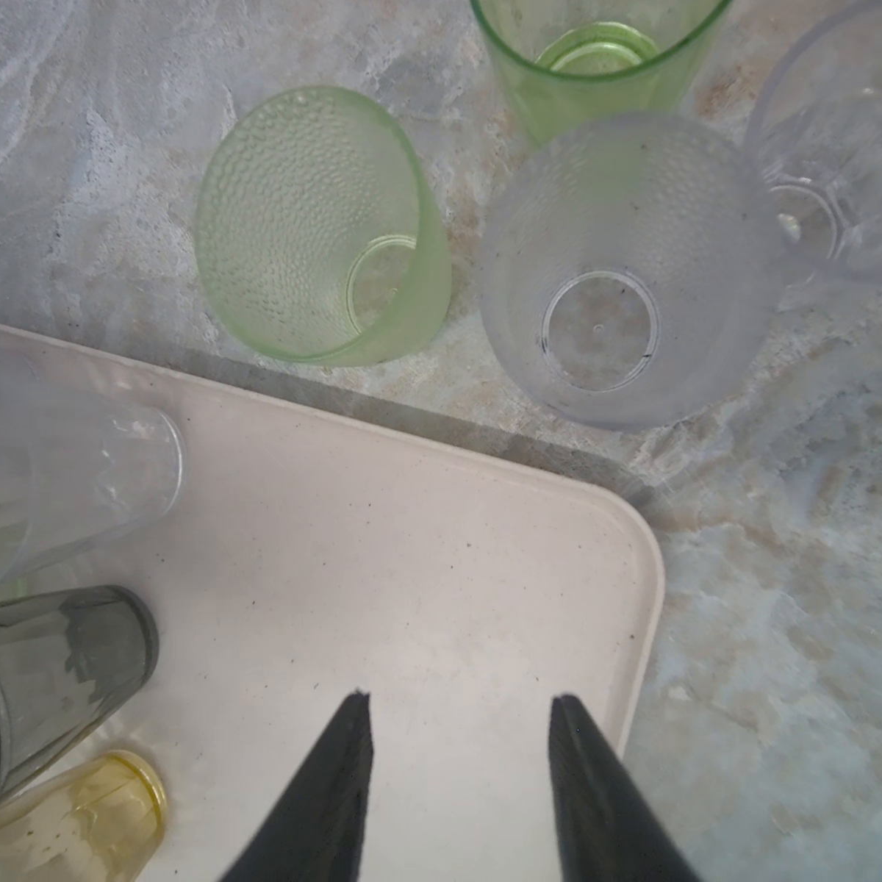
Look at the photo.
How close are the fingertips to the cream-beige rimmed tray at (359, 556), distance-wise, in mm? No need to be exact. Answer in JSON.
Answer:
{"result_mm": 137}
